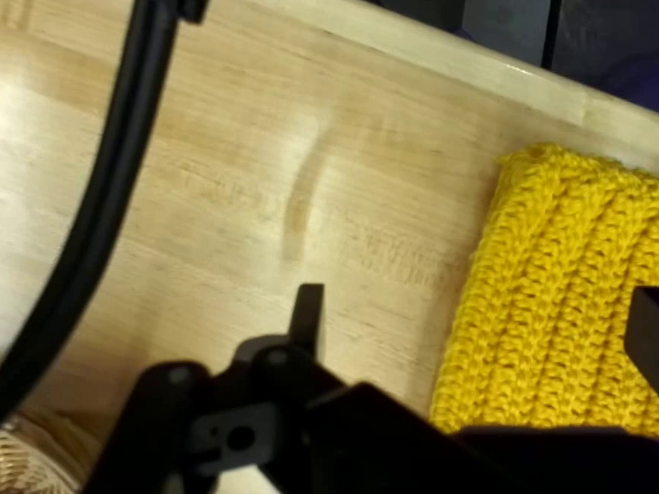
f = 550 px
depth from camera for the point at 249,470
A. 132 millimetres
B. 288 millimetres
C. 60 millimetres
B
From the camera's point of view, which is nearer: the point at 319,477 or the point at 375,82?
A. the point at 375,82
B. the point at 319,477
B
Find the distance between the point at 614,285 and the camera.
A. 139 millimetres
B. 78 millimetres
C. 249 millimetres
C
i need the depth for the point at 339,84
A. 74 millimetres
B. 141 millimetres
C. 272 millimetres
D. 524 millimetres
C
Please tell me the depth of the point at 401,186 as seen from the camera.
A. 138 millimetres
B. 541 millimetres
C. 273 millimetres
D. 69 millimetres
C
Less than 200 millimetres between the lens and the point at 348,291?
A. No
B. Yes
A
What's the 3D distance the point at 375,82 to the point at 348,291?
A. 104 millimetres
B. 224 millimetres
A
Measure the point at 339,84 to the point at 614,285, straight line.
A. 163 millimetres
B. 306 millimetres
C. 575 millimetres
A
